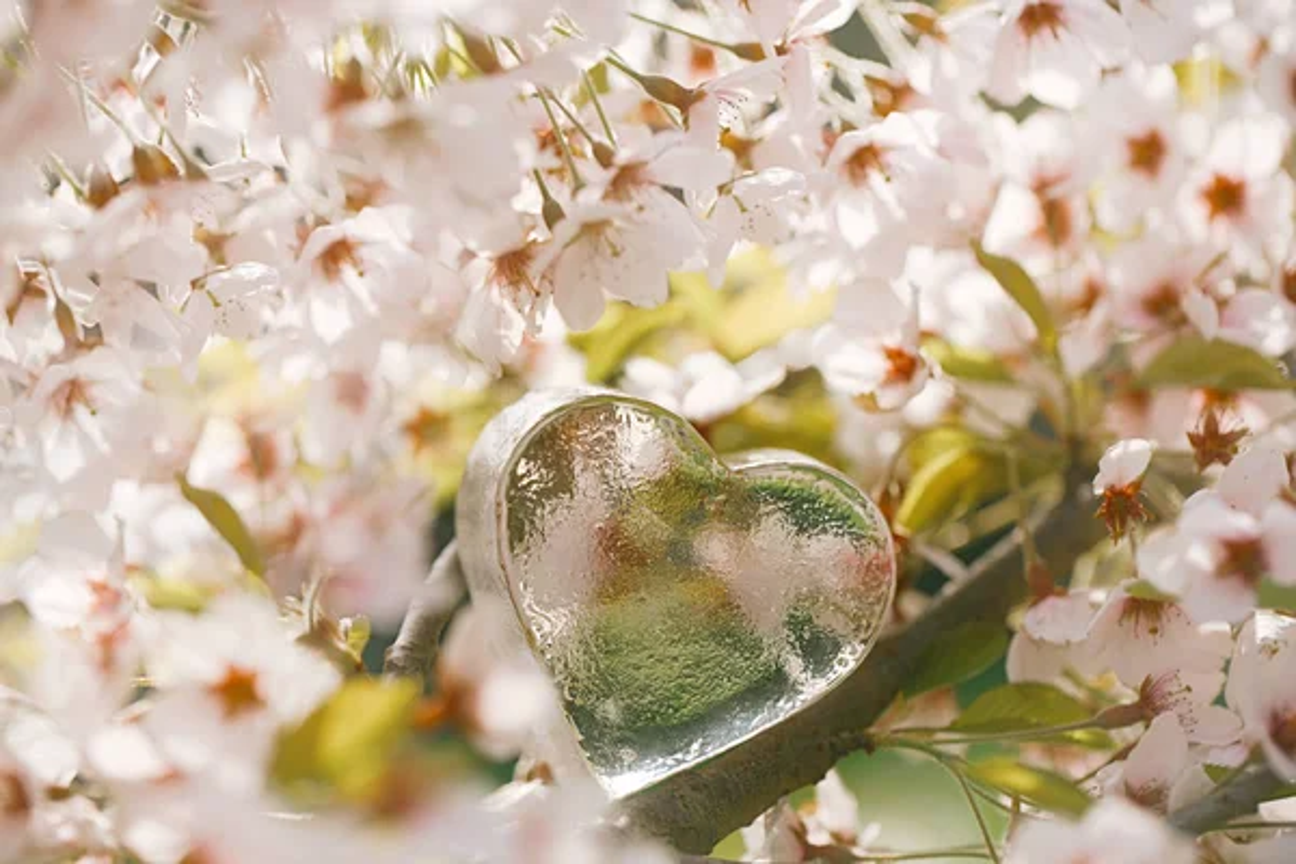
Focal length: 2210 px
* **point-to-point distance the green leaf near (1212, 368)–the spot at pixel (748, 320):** 5 in
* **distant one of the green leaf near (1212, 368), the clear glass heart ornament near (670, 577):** the green leaf
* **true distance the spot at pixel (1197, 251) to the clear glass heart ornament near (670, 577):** 6 in
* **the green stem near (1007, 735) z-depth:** 15 in
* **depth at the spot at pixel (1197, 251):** 18 in
